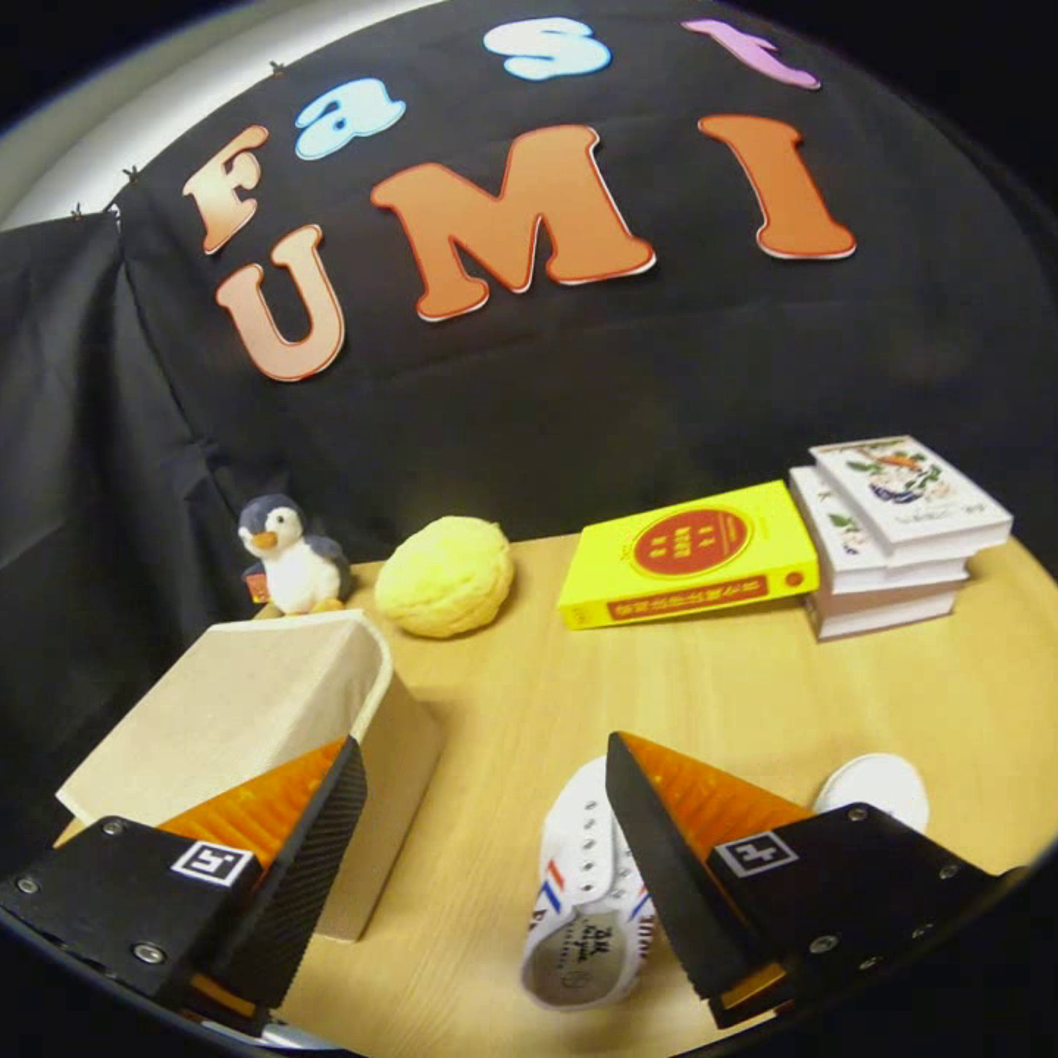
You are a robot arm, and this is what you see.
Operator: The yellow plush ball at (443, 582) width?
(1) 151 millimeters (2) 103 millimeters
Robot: 1
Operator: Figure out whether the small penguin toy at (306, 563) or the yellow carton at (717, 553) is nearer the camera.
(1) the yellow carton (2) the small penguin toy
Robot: 1
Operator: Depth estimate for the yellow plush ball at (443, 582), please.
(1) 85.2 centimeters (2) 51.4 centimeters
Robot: 2
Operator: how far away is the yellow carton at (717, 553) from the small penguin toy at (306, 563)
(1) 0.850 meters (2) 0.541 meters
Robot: 2
